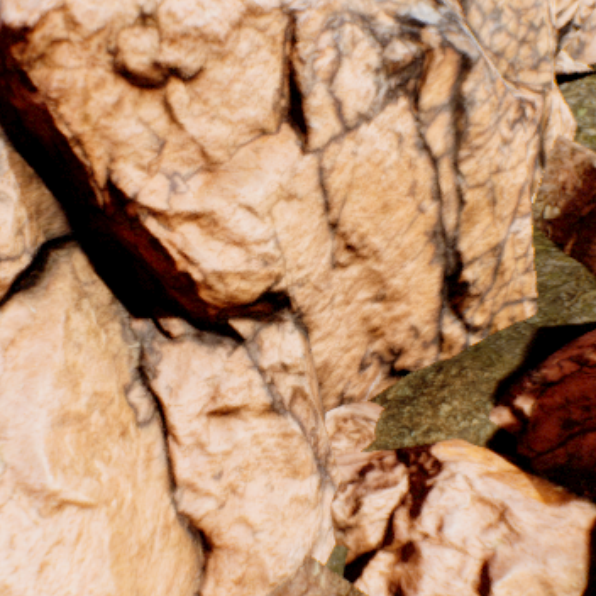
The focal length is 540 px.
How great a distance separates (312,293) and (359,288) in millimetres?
2104

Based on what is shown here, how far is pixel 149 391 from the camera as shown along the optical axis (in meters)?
15.2

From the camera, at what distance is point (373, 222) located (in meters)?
15.6

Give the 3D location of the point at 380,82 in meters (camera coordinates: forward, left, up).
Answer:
(14.01, -2.06, 5.55)

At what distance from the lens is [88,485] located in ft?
41.5

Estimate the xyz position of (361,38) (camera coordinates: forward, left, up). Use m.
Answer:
(13.68, -1.56, 6.55)

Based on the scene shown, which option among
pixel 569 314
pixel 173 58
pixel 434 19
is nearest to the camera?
pixel 173 58

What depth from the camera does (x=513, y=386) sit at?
19037 mm

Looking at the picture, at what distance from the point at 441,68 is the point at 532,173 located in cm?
793

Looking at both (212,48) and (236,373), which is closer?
(212,48)

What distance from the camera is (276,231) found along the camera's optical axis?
13633 millimetres

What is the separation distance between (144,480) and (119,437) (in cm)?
131

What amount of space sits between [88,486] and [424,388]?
39.8 feet

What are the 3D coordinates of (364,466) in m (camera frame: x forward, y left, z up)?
(16.51, -1.95, -5.03)

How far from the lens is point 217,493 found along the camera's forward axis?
47.5 ft

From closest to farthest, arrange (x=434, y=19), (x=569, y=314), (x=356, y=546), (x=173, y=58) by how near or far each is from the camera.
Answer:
(x=173, y=58) < (x=434, y=19) < (x=356, y=546) < (x=569, y=314)

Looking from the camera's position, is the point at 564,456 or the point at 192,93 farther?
the point at 564,456

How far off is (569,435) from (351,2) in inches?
542

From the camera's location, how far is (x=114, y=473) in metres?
13.4

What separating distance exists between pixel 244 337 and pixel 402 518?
6.53 meters

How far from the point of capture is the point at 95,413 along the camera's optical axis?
13482 millimetres

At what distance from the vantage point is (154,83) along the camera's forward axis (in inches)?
478

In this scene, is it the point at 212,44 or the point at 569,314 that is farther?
the point at 569,314
